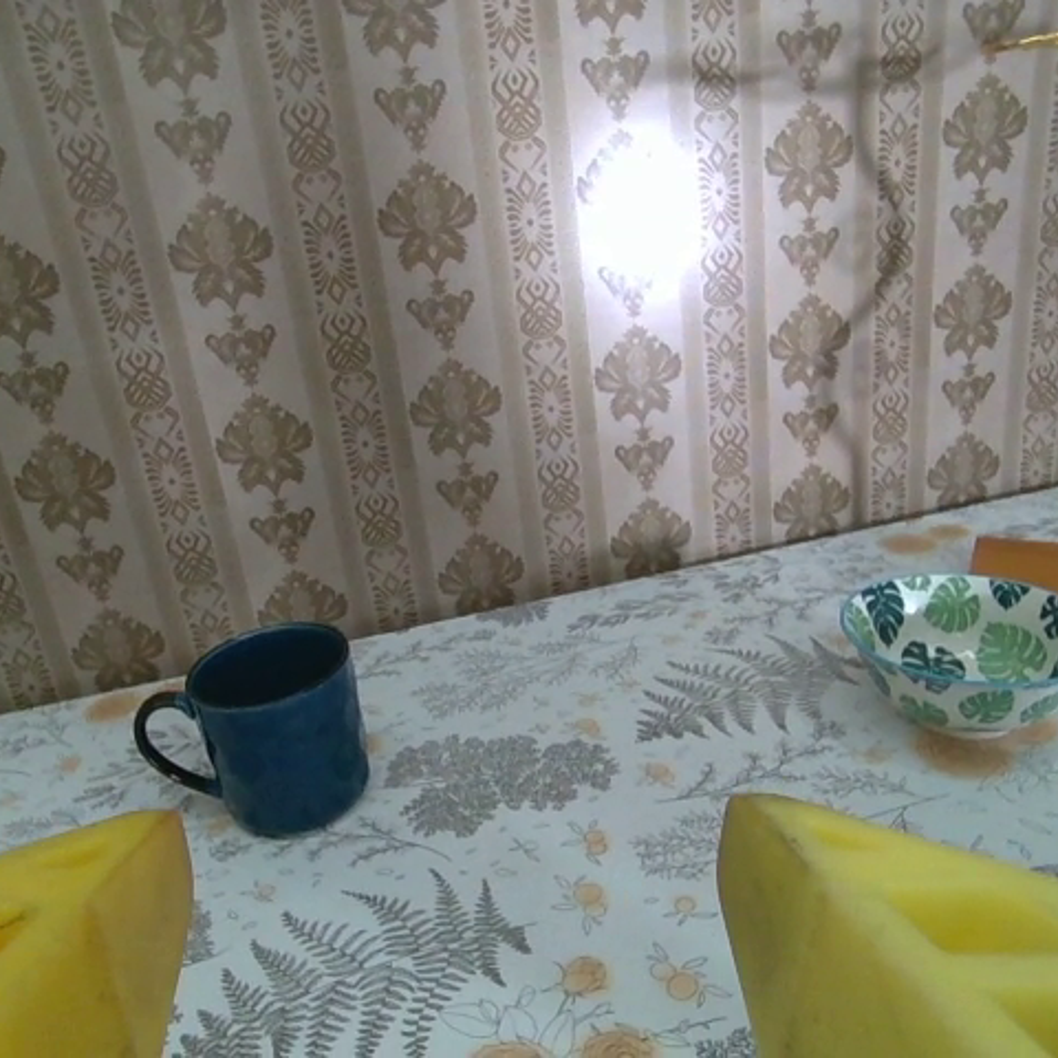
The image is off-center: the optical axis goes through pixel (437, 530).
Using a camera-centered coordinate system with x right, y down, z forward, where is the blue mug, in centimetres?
-8.2, 12.6, 43.9

